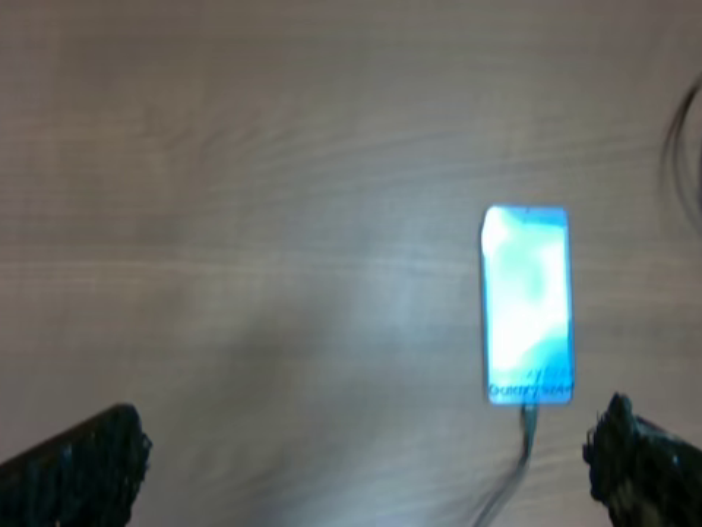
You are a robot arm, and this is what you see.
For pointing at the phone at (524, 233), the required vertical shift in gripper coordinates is down.
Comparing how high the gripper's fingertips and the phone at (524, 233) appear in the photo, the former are lower.
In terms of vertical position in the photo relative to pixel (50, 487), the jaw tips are further up.
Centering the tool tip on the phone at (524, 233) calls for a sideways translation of 13.0 centimetres to the right.
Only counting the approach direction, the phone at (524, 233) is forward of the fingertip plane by 31.9 centimetres.
